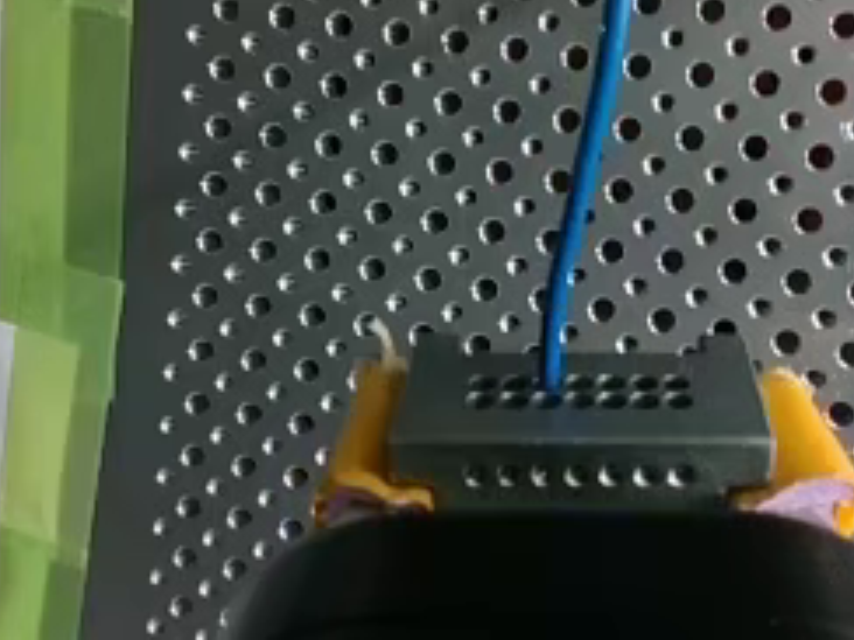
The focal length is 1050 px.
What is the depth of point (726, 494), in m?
0.110
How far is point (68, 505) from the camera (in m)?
0.399
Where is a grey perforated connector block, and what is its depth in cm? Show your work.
Position in the image: (649, 438)
Edge pixels: (393, 423), (768, 423)
Size in pixels = 768 − 393 = 375 px
True size ≈ 4.0 cm
Depth = focal length × true size / size in pixels = 1050 × 4.0 / 375 = 11.2 cm
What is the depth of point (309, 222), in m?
0.361
